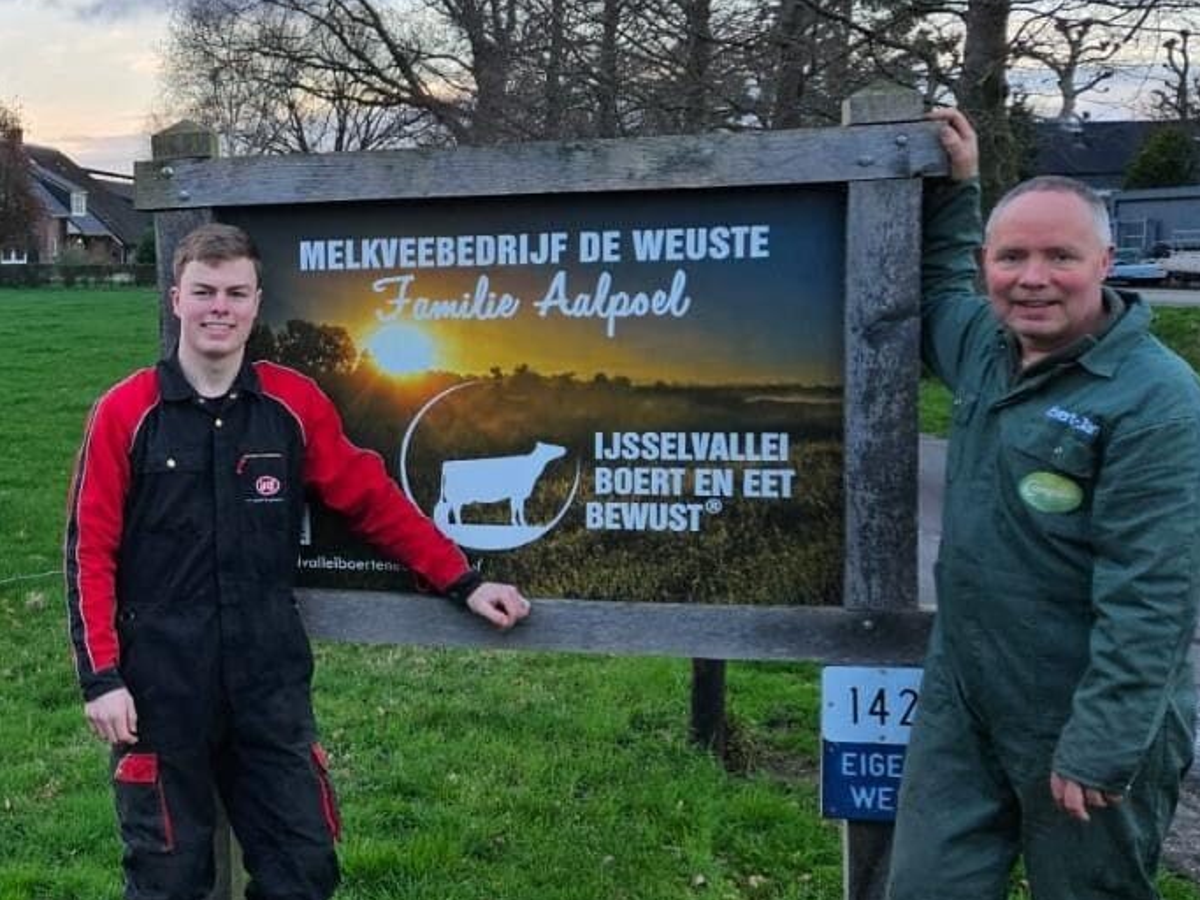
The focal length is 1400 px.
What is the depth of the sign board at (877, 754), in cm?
325.6
